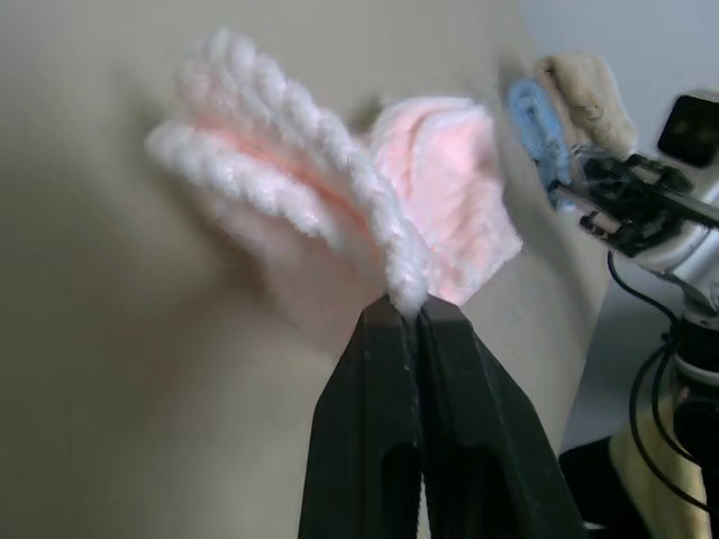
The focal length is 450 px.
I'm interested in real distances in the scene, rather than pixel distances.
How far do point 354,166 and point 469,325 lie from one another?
0.131 ft

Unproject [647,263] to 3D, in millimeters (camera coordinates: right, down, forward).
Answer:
(192, -5, 294)

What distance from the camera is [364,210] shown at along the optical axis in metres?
0.091

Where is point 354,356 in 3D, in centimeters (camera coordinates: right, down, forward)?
(-0.1, 1.4, 7.3)

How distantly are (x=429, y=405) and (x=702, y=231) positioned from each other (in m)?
0.308

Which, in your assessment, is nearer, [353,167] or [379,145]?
[353,167]

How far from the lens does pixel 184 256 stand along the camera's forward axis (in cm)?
15.3

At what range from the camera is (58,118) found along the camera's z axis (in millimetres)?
138

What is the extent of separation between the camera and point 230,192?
10.2cm

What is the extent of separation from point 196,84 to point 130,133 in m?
0.059

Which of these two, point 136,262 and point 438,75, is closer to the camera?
point 136,262

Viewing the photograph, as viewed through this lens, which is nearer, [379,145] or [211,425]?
[211,425]

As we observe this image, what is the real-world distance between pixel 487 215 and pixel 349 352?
0.679ft

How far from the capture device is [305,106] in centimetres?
9.7

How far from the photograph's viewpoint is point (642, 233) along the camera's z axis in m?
0.283

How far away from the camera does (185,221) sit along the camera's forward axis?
15.7 cm

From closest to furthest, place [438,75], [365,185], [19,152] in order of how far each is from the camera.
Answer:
[365,185] → [19,152] → [438,75]

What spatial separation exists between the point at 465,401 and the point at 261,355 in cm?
11.0

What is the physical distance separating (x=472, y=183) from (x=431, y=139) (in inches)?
1.56

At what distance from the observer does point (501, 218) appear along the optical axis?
27.1 centimetres

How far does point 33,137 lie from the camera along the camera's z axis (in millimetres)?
132

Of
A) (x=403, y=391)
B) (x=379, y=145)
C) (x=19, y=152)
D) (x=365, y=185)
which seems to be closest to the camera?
(x=403, y=391)

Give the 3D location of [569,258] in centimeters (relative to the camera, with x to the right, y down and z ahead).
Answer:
(21.3, -1.3, 45.2)
